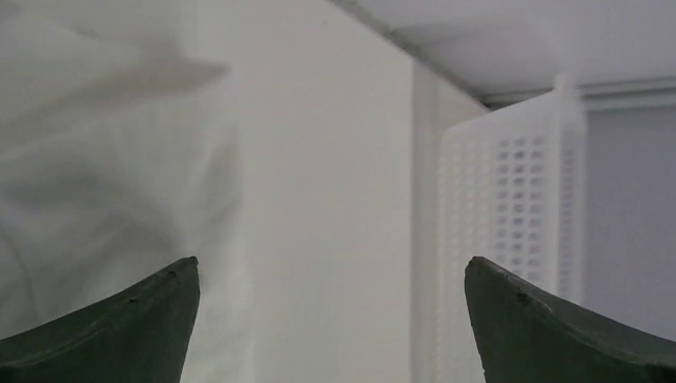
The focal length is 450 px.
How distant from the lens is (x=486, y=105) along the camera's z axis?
560 mm

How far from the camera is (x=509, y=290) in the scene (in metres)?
0.110

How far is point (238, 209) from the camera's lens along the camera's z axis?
196 millimetres

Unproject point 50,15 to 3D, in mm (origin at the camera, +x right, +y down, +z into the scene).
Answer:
(-82, -50, 130)

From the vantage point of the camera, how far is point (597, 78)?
1.591ft

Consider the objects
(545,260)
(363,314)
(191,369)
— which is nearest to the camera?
(191,369)

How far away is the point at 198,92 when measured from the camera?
0.577 feet

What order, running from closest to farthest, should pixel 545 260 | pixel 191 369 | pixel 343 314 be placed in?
pixel 191 369 → pixel 343 314 → pixel 545 260

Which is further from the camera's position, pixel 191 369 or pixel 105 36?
pixel 191 369

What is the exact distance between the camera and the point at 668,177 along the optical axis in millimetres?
530

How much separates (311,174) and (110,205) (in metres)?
0.116

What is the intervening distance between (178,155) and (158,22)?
47mm

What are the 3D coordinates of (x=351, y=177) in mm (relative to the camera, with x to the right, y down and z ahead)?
(8, -9, 281)

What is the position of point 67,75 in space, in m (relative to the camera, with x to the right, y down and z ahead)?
(-0.080, -0.034, 0.134)

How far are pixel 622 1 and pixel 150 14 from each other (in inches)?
11.57

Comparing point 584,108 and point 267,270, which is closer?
point 267,270

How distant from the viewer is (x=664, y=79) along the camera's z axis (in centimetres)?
48.8

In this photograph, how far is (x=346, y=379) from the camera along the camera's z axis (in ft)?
0.923

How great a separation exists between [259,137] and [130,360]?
0.127 m

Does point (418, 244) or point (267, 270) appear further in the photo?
point (418, 244)

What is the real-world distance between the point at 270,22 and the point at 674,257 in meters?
0.552

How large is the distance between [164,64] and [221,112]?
31 millimetres

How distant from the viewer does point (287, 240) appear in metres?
0.227
